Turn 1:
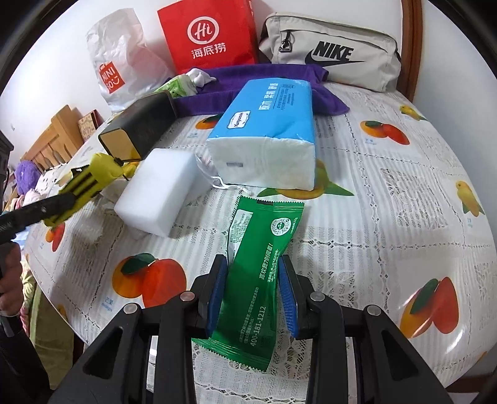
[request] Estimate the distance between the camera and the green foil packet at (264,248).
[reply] That's 13 cm.
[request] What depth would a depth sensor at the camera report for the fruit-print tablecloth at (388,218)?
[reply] 14 cm or so.
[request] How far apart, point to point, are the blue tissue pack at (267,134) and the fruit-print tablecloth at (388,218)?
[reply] 13 cm
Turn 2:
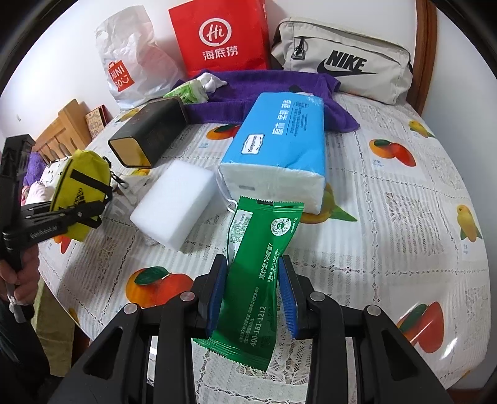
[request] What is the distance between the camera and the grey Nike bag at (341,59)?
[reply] About 29 cm from the camera.
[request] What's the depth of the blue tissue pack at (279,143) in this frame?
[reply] It's about 15 cm away.
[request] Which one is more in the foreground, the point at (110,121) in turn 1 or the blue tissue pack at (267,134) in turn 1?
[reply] The closer one is the blue tissue pack at (267,134) in turn 1.
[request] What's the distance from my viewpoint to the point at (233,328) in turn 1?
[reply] 10 cm, roughly.
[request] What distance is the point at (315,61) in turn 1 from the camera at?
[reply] Approximately 32 cm.
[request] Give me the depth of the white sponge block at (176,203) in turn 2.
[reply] 16 cm or so.
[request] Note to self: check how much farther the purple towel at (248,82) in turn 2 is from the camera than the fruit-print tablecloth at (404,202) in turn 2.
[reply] About 22 cm further away.
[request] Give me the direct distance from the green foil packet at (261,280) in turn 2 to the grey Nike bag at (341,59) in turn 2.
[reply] About 46 cm.
